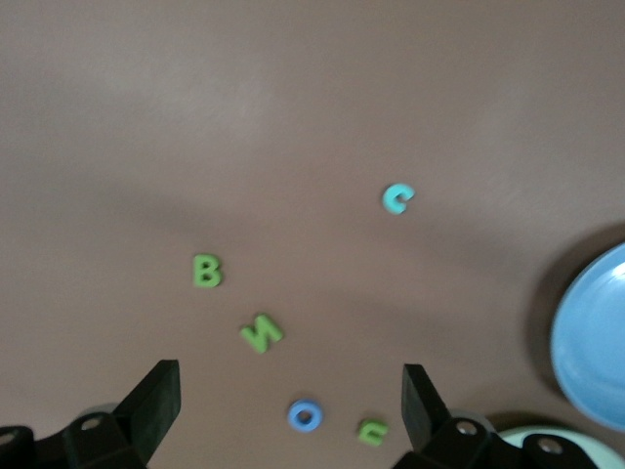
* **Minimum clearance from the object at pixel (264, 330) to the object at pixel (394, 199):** 15.4 centimeters
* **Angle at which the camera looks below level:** 79 degrees
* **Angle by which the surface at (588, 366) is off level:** 10 degrees
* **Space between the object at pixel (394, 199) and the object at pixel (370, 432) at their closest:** 21.7 centimeters
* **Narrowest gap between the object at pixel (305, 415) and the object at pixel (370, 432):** 3.9 centimeters
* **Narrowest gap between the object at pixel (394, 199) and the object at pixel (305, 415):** 21.0 centimeters
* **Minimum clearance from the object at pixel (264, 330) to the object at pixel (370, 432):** 12.7 centimeters
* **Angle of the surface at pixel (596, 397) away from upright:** 61 degrees
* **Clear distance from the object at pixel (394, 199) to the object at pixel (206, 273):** 16.3 centimeters
